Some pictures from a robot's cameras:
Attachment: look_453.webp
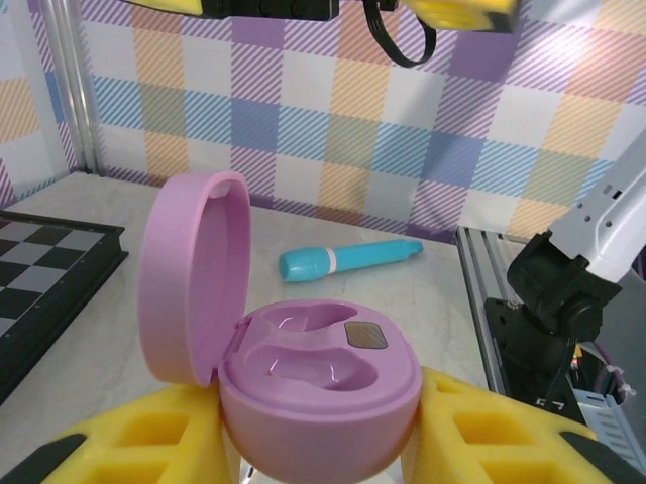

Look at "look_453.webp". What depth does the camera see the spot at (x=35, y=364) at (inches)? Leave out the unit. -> 15.0
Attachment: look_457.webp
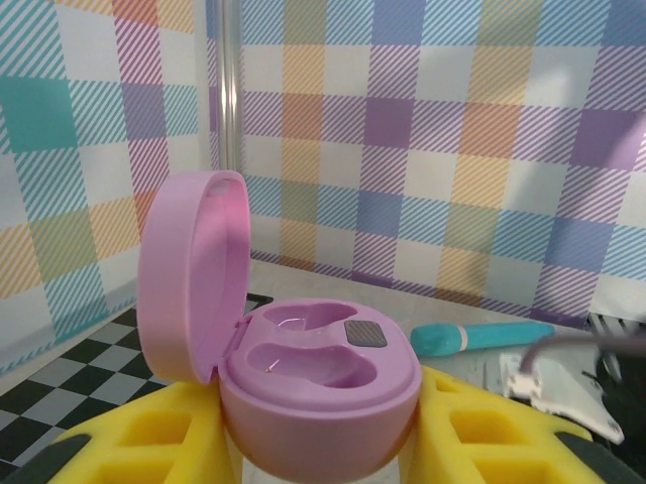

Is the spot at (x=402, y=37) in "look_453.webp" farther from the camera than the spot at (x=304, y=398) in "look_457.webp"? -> Yes.
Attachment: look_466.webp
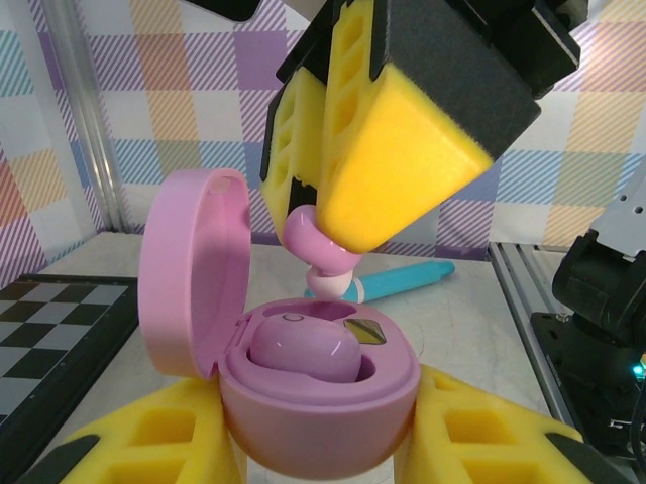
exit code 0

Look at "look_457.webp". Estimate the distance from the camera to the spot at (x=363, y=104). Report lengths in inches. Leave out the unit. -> 29.3
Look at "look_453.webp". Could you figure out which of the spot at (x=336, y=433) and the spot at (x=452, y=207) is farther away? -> spot at (x=452, y=207)
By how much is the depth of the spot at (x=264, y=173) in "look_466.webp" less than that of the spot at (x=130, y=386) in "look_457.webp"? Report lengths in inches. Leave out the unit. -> 11.0
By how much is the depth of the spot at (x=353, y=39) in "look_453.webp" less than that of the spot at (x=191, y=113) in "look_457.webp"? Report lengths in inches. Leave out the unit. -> 5.9
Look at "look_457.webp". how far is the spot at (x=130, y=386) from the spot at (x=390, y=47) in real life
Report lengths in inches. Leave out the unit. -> 25.9
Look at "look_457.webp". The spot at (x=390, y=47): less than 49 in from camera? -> Yes.
